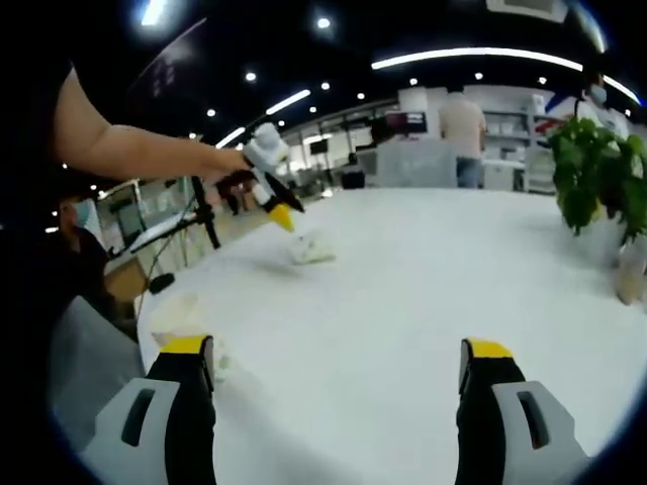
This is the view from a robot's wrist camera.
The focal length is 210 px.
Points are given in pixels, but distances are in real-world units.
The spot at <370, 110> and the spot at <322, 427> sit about 6.12 m from each other.
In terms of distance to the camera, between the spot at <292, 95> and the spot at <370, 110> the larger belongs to the spot at <370, 110>.
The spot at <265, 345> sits 0.25 m from the camera.
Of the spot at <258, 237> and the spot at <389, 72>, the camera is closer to the spot at <258, 237>.
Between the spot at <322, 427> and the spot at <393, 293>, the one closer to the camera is the spot at <322, 427>.
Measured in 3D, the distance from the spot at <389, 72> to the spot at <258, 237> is 4.70 m.
